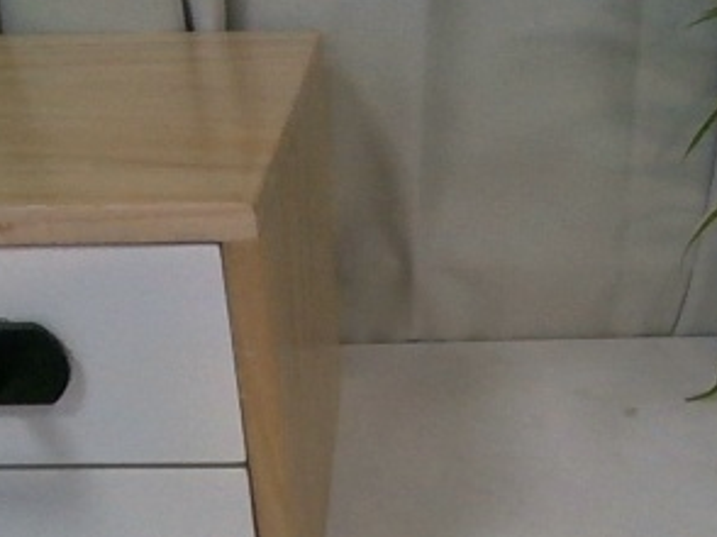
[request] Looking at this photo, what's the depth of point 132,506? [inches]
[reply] 12.8 in.
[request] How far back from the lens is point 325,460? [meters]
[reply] 0.473 m.
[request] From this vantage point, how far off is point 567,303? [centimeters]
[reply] 60.8 cm.
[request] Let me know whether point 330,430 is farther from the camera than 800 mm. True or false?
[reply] False.
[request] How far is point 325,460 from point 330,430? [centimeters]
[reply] 2.3 cm.
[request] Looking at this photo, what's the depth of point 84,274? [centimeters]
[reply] 29.2 cm.
